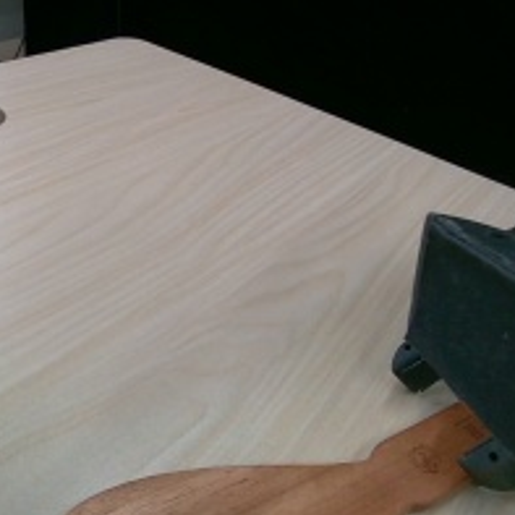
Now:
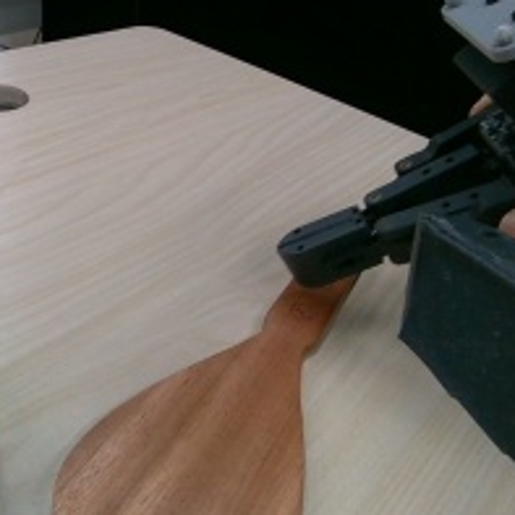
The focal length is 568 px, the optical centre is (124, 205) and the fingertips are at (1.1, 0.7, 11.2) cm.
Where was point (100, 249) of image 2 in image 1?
[79, 275]
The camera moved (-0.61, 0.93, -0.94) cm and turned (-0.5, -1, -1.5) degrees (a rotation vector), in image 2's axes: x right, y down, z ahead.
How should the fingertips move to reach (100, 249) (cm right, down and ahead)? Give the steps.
In image 1: (79, 275)
Lens distortion: small
With the camera's turn undone = (79, 275) rotated by (0.5, 1, 1.5) degrees = (87, 269)
Disparity in y = 269 - 249 = 20 px
Pixels from centre = 269 - 205 = 64 px
Depth = (focal length * move down - pixels from centre * move ahead) / disparity = (568 * 0.93 - 64 * (-0.94)) / 20 = (528.24 - (-60.16)) / 20 = 588.4 / 20 = 29.4 cm
Right of the camera = (x - centre x) * depth / focal length = (100 - 124) * 29.4 / 568 = -1.2 cm
Down from the camera = (y - centre y) * depth / focal length = (249 - 205) * 29.4 / 568 = 2.3 cm
From the fingertips = (right, down, depth) - fingertips = (-1.2, 2.3, 29.4) - (1.1, 0.7, 11.2) = (-2.3, 1.6, 18.2) cm
Between the fingers? no
